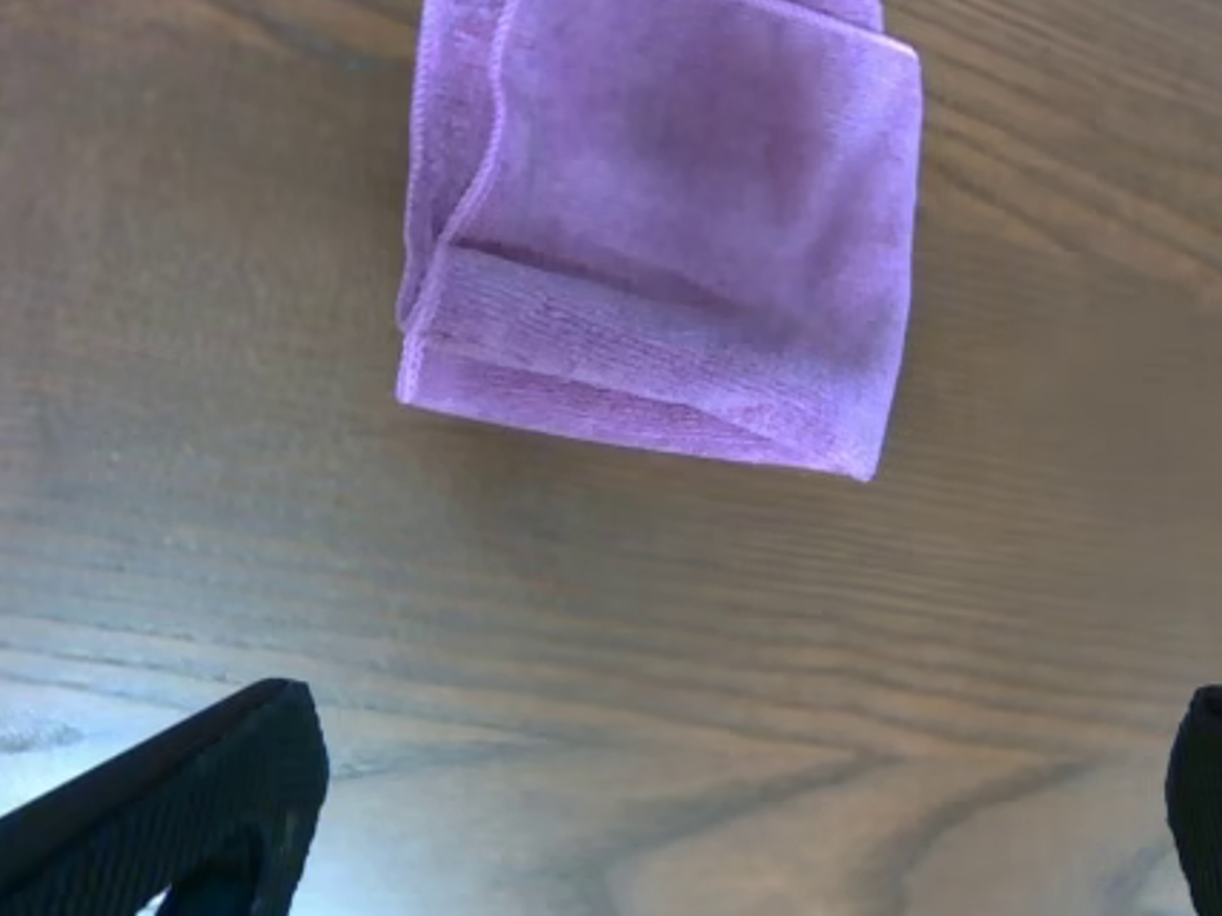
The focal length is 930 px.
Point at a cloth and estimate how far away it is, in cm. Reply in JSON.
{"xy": [668, 90], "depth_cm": 27.0}
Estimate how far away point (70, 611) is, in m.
0.22
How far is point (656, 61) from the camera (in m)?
0.27
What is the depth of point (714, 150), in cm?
27.6
